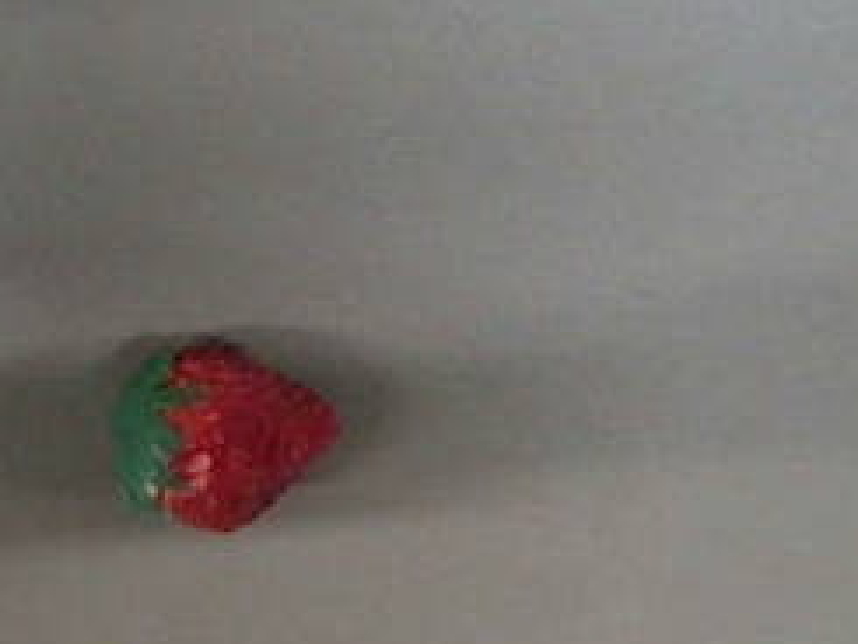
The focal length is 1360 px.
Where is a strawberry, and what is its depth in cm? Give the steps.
Location: (218, 432)
Edges: (123, 389), (288, 488)
Size in the image = √((288 − 123)² + (488 − 389)²) = 192 px
Real size ≈ 3.3 cm
Depth = focal length × real size ÷ size in the image = 1360 × 3.3 ÷ 192 = 23.4 cm
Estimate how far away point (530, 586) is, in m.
0.260
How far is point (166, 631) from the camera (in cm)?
26.3
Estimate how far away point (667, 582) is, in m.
0.260
